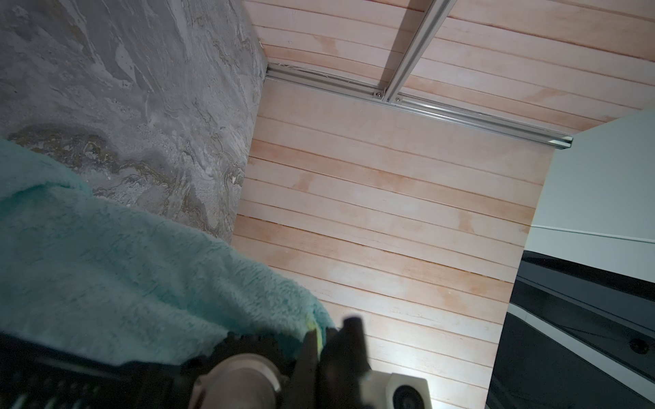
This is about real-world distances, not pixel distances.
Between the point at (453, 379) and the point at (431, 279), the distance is 330 mm.
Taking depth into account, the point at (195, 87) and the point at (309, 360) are 427 mm apart.
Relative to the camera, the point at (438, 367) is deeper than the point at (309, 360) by 694 mm.
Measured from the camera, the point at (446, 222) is 738 mm away.
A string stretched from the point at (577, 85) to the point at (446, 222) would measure 408 mm.
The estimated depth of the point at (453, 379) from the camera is 768 mm.
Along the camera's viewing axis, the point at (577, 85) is 499 mm out.
